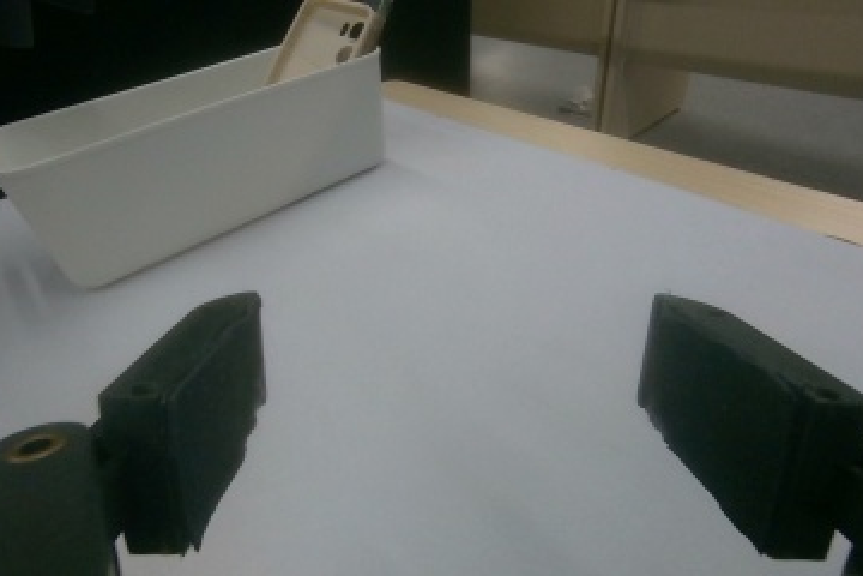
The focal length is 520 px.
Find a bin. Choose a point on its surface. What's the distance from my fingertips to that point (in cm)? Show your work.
Where the fingertips would meet: at (445, 318), depth ≈ 11.2 cm
Bin: at (185, 154), depth ≈ 34.2 cm
Ahead = object depth - fingertip depth = 34.2 - 11.2 = 23.0 cm
Right of the fingertips ≈ -15.3 cm
Down from the fingertips ≈ -9.4 cm
Distance = √(ahead² + right² + down²) = √(23.0² + (-15.3)² + (-9.4)²) = 29.2 cm
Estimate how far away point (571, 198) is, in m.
0.387
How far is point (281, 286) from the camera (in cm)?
33.6
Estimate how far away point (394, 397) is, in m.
0.259
